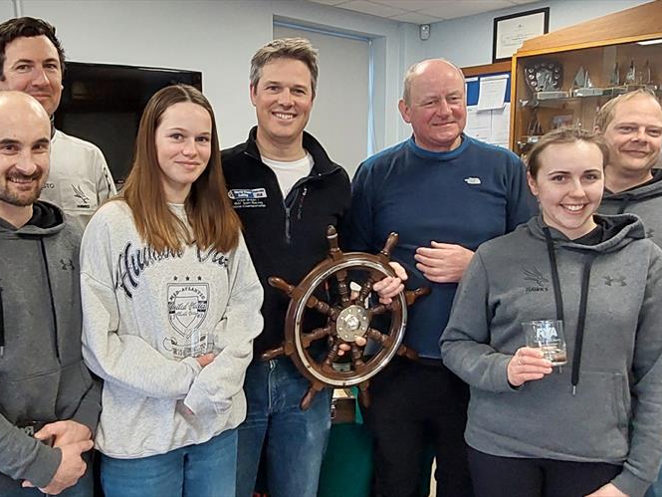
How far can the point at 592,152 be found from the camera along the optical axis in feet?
4.76

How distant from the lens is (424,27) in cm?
503

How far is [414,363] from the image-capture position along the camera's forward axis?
1769mm

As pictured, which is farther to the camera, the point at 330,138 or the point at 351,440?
the point at 330,138

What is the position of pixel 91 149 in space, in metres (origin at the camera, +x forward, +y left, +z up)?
(1.84, 0.71, 0.29)

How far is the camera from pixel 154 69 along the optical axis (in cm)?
347

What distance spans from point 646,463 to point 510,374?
35 centimetres

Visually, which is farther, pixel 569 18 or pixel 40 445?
pixel 569 18

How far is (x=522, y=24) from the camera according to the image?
4.42m

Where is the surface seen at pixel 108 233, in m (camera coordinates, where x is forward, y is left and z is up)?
(1.33, 0.48, 0.03)

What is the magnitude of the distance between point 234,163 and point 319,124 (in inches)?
128

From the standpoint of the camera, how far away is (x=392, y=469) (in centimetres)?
176

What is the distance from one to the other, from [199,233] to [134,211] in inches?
6.0

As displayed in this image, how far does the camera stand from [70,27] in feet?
10.7

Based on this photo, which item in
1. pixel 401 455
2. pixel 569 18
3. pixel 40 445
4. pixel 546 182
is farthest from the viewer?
pixel 569 18

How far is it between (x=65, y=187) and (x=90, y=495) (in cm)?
83

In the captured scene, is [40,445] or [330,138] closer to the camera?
[40,445]

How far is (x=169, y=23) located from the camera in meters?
3.66

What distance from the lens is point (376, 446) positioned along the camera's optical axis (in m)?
1.79

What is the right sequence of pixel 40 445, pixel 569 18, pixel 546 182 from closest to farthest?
pixel 40 445 < pixel 546 182 < pixel 569 18

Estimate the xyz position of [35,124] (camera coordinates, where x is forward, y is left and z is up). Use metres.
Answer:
(1.28, 0.61, 0.26)

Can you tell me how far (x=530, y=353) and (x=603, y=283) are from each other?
0.24 m

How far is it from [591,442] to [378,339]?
1.92 feet
